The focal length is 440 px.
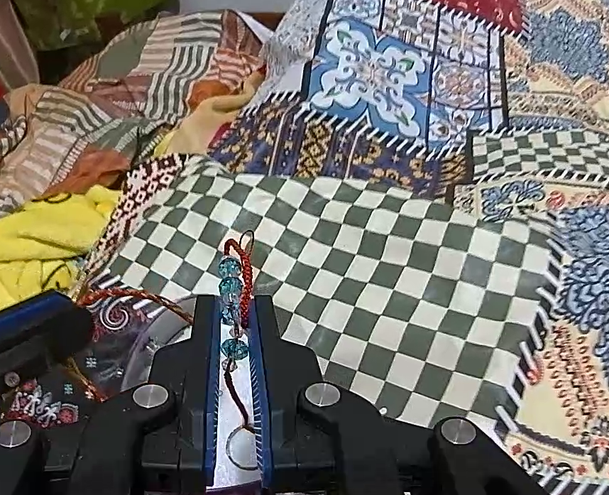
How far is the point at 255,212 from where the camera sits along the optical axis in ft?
0.834

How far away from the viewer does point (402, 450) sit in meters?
0.074

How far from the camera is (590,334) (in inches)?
7.14

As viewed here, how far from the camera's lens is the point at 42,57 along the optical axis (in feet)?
4.417

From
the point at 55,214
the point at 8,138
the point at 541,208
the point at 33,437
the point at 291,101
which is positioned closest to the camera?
the point at 33,437

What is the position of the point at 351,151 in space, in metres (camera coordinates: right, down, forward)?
(0.044, -0.085, 0.388)

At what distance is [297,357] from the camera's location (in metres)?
0.095

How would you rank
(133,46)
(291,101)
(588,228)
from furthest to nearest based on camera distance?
1. (133,46)
2. (291,101)
3. (588,228)

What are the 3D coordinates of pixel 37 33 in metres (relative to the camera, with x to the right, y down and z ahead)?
(-0.949, -0.771, 1.235)

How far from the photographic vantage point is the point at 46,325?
0.123 meters

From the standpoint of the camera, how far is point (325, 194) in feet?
0.857

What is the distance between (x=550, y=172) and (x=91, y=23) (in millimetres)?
1346

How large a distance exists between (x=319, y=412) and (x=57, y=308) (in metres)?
0.100

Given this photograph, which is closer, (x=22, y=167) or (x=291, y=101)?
(x=291, y=101)

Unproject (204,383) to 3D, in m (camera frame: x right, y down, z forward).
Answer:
(-0.019, 0.027, 0.082)

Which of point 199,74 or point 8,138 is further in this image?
point 199,74

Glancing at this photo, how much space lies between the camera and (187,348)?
0.302ft

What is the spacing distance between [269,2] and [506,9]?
114.9 cm

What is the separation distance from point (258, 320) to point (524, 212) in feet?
0.785

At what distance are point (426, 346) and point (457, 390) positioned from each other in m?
0.026

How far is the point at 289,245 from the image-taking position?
0.809ft

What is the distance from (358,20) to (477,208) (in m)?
0.250

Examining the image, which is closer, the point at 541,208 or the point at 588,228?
the point at 588,228
